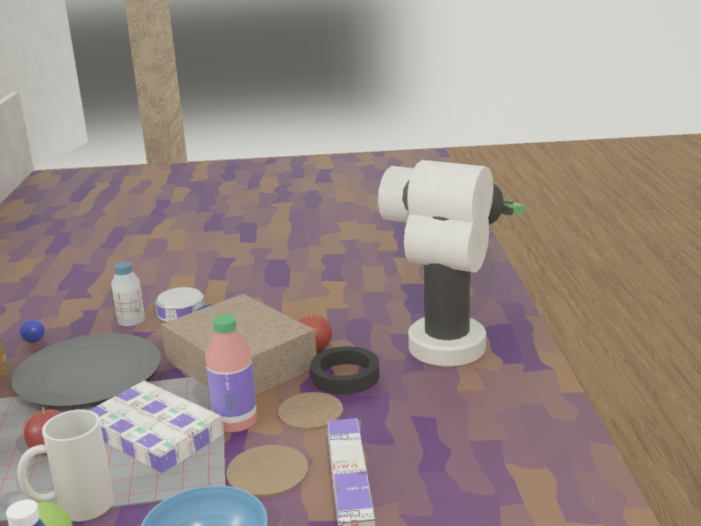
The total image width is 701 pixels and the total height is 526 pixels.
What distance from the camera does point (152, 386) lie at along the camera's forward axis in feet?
4.12

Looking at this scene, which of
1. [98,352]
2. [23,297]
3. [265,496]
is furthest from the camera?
[23,297]

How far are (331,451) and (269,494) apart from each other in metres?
0.09

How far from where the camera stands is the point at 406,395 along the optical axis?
4.144 ft

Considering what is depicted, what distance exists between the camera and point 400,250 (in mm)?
1783

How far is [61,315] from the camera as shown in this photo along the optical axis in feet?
5.14

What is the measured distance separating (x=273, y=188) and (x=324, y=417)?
108.0 cm

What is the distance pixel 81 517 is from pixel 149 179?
141.6 cm

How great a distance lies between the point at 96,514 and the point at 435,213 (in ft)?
2.03

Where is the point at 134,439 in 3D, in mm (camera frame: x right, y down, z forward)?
(-283, 232, 1132)

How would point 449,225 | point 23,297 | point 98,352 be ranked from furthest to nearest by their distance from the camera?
1. point 23,297
2. point 98,352
3. point 449,225

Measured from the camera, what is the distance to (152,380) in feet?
4.39

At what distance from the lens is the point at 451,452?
1130mm

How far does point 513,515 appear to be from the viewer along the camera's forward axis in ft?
3.32

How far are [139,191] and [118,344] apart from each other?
2.888ft

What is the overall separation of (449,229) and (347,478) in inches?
16.44

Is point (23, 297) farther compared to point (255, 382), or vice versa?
point (23, 297)

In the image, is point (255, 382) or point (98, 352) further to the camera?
point (98, 352)

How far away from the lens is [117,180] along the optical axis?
7.643 feet

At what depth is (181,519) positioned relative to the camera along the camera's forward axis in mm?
999

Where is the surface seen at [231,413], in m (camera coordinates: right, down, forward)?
(-0.162, 0.205, 1.180)

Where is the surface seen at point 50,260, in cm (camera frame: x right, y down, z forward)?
(-63.0, -0.5, 181.2)
